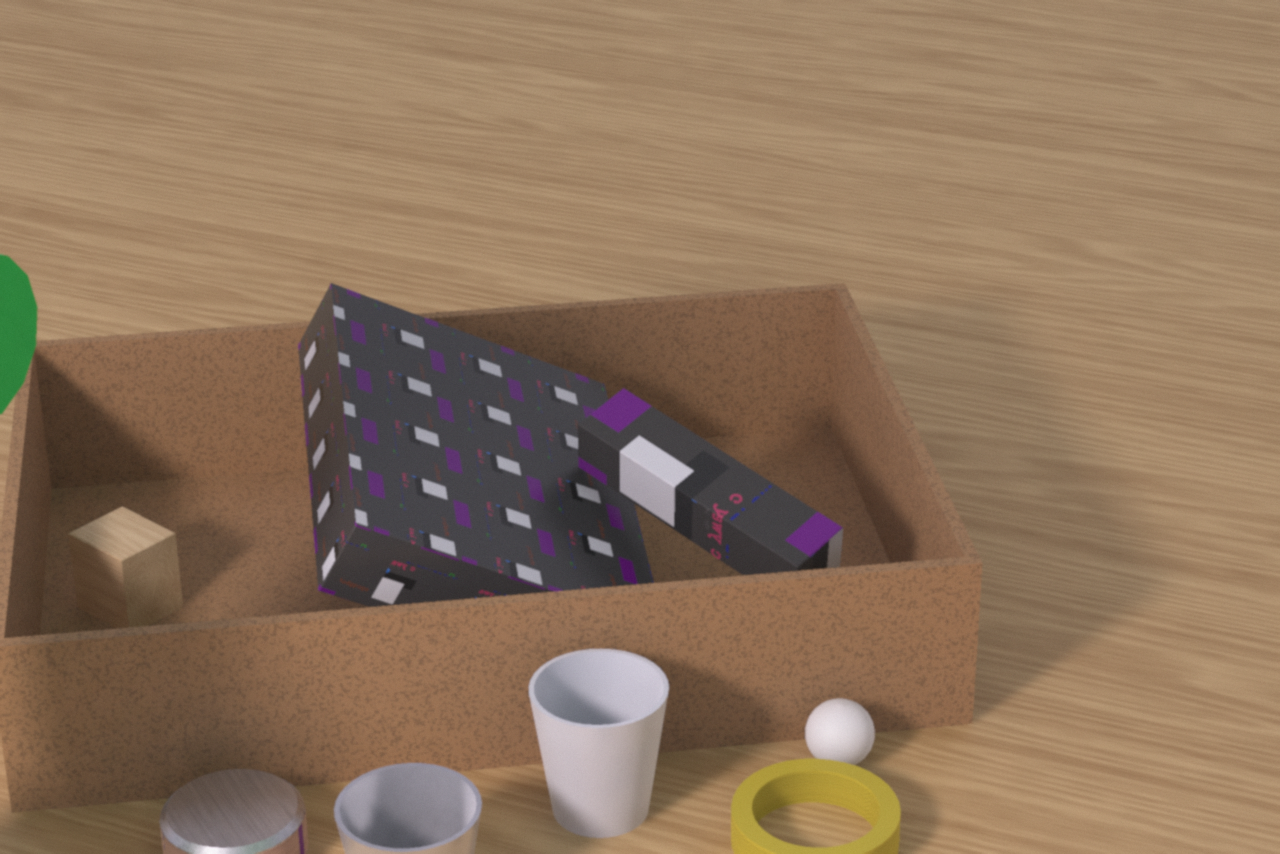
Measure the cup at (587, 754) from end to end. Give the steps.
True span: about 11.1 cm
Opposite edges: (574, 832), (605, 649)
Span in the image = sqrt((605 - 574)^2 + (832 - 649)^2) = 186 px
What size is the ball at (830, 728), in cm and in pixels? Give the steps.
True span: about 4.2 cm
Opposite edges: (806, 724), (873, 736)
Span in the image = sqrt((873 - 806)^2 + (736 - 724)^2) = 68 px
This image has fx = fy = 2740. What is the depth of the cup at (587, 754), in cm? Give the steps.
Distance = focal length * true span / span in the image = 2740 * 11.1 / 186 = 163.5 cm
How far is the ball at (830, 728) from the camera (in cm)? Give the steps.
Distance = focal length * true span / span in the image = 2740 * 4.2 / 68 = 169.2 cm
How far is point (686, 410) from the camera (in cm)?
205.1
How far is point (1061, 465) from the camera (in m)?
2.03
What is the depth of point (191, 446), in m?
2.00
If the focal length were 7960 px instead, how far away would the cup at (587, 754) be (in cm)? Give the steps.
Distance = focal length * true span / span in the image = 7960 * 11.1 / 186 = 475.0 cm
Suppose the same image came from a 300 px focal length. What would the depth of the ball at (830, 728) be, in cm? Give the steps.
Distance = focal length * true span / span in the image = 300 * 4.2 / 68 = 18.5 cm
